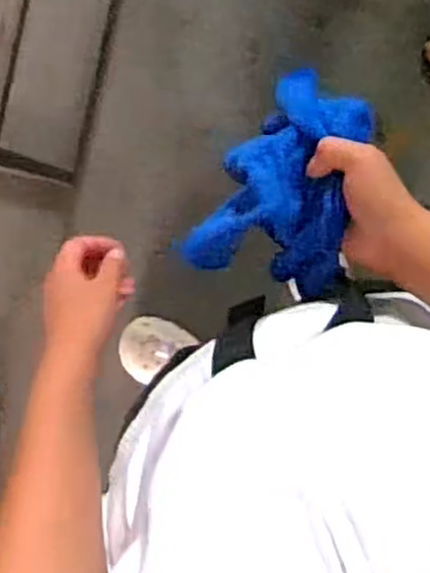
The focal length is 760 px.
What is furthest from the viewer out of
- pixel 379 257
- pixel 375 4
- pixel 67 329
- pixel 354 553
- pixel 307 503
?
pixel 375 4

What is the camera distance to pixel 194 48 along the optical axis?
1422 millimetres

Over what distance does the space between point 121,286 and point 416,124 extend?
0.980 meters

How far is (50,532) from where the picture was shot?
488 millimetres

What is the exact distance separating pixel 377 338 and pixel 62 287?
26.8 centimetres

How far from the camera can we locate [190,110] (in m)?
1.458

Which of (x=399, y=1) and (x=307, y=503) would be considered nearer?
(x=307, y=503)

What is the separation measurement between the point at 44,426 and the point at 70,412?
23 millimetres

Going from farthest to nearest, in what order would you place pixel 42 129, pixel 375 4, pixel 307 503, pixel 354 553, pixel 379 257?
1. pixel 375 4
2. pixel 42 129
3. pixel 379 257
4. pixel 307 503
5. pixel 354 553

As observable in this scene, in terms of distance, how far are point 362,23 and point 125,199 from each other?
60.6cm

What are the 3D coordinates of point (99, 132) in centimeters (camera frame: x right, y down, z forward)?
(-21.4, -28.6, 140.2)

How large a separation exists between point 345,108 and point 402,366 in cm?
21.0

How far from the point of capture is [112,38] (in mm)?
1382

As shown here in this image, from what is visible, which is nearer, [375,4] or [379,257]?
[379,257]

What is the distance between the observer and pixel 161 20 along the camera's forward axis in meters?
1.392

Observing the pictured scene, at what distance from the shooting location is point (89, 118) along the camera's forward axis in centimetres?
139.1

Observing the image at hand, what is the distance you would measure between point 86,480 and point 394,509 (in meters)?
0.286

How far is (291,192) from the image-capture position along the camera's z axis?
542 mm

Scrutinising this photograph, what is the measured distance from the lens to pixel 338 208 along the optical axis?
1.699 feet

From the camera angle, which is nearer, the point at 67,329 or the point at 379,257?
the point at 379,257

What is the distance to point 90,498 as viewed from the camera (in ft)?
1.740

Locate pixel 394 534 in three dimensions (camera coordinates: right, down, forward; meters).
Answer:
(0.066, 0.090, 0.287)

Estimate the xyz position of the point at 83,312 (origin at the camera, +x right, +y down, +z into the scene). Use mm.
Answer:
(-98, 18, 589)
